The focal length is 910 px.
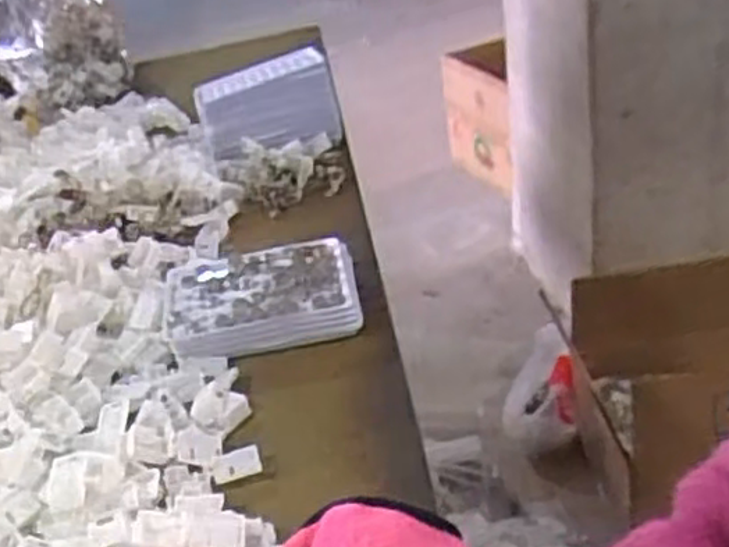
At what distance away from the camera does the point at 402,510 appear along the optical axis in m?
0.427

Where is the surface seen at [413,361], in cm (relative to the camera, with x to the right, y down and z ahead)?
(9.8, 17.9, 186.8)

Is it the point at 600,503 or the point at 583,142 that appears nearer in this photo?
the point at 600,503

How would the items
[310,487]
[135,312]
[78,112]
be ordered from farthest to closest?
[78,112]
[135,312]
[310,487]

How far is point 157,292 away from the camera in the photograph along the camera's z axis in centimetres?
66.6

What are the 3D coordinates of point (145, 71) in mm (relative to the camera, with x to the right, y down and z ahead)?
(-280, -258, 1145)

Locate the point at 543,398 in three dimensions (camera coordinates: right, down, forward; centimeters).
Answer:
(30.8, 22.0, 162.6)

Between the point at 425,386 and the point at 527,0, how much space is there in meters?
1.073

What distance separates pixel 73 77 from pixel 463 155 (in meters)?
1.663

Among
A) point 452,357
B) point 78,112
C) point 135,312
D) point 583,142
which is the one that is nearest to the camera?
point 135,312

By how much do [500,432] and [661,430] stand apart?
42.1 centimetres

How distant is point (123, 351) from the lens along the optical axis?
61.7 cm

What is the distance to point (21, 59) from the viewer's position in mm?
1008

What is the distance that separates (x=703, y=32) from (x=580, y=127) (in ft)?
1.785

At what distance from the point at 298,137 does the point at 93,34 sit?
1.106 feet

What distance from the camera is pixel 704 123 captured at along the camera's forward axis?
1738 millimetres

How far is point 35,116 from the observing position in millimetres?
1008

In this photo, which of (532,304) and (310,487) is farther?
(532,304)

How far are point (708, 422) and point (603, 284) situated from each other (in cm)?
26.4

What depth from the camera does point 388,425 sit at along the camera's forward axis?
552 millimetres

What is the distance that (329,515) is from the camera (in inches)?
16.78

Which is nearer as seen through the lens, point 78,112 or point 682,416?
point 78,112

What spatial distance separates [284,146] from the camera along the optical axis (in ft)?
2.937
